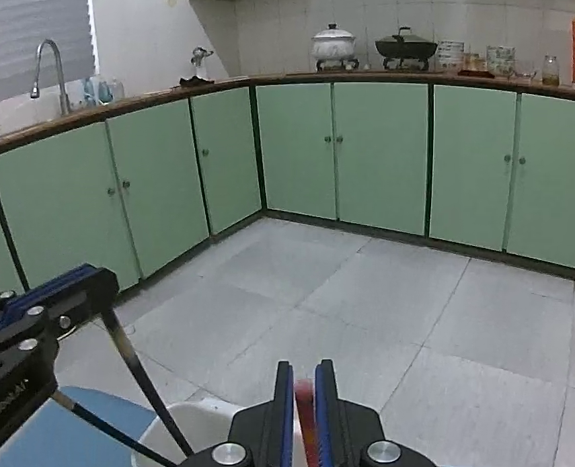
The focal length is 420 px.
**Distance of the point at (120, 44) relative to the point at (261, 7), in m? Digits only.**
1.00

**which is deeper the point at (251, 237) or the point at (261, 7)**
point at (261, 7)

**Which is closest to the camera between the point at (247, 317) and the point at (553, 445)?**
point at (553, 445)

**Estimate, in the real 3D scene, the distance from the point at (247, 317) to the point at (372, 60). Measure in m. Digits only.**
1.61

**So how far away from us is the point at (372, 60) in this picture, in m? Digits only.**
2.19

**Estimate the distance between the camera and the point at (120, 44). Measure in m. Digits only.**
1.93

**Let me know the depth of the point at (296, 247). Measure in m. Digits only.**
1.97

